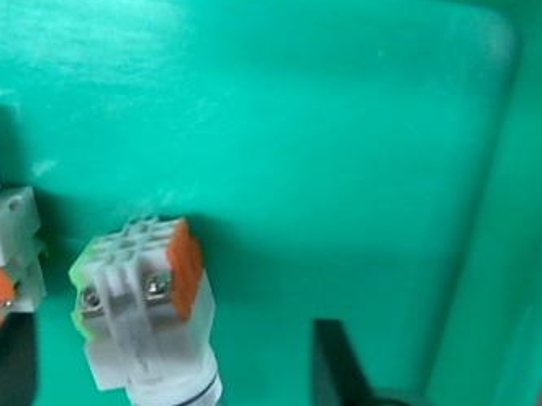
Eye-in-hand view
Query: In tool terms, how much left/right and up/down until the tool tip points at the green tray @ (536, 220)?
Result: 98 mm right, then 37 mm up
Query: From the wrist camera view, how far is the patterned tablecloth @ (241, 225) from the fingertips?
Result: I don't see any patterned tablecloth in this image.
